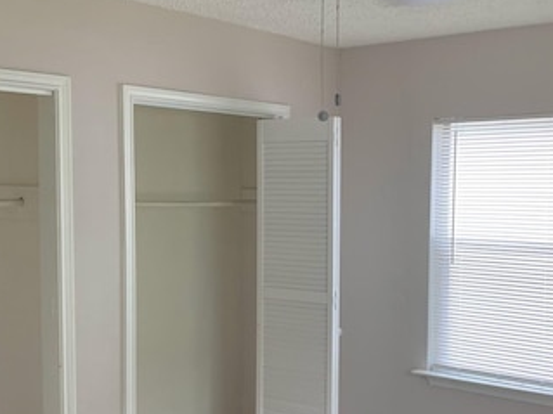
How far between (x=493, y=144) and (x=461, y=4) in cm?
84

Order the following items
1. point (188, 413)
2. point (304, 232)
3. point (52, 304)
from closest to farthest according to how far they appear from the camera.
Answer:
point (52, 304)
point (304, 232)
point (188, 413)

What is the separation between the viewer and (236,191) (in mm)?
4963

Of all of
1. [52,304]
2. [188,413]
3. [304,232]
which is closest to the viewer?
[52,304]

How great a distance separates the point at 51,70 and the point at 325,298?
1.62m

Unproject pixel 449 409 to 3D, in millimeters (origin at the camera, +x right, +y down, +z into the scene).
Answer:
(890, 1042, 3981)

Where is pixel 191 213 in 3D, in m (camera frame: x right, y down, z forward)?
(-0.50, 0.04, 4.74)

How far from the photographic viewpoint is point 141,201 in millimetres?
4460

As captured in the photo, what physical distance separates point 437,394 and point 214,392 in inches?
59.2

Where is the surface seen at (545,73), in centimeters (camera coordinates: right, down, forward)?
(126, -62, 365)

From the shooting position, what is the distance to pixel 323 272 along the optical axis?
387 centimetres

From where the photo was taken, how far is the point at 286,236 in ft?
13.2

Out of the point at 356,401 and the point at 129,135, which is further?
the point at 356,401

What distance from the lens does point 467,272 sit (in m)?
3.95

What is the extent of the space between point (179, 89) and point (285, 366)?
147 cm

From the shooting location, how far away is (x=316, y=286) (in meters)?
3.90

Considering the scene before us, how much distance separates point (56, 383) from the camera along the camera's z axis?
129 inches

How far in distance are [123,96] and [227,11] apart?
2.04ft

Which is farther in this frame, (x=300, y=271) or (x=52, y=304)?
(x=300, y=271)

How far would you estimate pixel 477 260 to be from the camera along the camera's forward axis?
3.91m

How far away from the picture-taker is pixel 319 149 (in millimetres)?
3841

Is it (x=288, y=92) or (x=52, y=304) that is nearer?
(x=52, y=304)

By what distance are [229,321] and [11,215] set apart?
1673 millimetres
